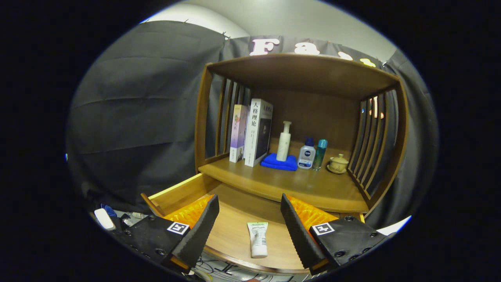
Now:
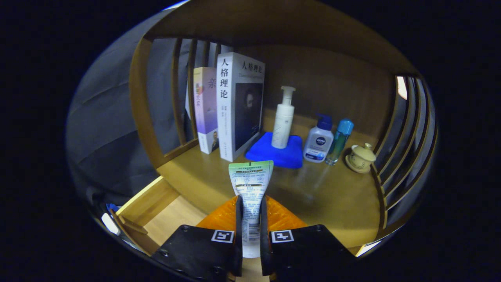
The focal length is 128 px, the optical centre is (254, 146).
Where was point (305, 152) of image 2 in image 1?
[298, 161]
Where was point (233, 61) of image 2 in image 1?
[260, 105]
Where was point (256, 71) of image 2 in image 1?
[269, 111]
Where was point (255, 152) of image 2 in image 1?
[267, 162]
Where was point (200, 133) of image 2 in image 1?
[232, 147]
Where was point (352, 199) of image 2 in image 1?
[333, 185]
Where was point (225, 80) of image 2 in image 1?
[255, 116]
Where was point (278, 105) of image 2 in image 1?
[281, 133]
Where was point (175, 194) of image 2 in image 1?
[205, 191]
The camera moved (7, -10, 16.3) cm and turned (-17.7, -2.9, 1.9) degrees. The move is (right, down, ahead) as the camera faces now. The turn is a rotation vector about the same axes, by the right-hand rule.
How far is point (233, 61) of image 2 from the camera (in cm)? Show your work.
Match in image 1: (260, 105)
Lens distortion: too large to triangulate
Depth ≈ 17.5 cm
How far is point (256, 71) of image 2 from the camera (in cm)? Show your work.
Match in image 1: (269, 111)
Lens distortion: too large to triangulate
Depth ≈ 25.5 cm
